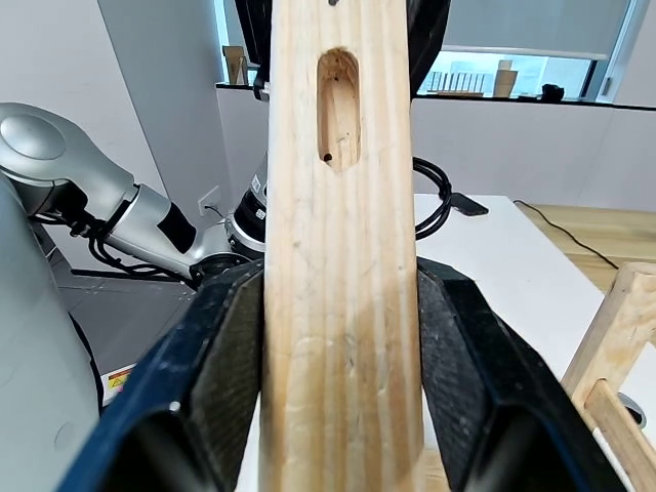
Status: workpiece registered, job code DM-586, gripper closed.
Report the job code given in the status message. The job code is DM-586.
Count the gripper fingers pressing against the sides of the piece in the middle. There are two gripper fingers.
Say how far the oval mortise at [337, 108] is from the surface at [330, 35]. It's about 1.9cm.
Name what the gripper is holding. a pale wooden bar
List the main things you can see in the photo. wooden bar, gripper fingers, silver robot arm, white tabletop, black cables, wooden frame, window
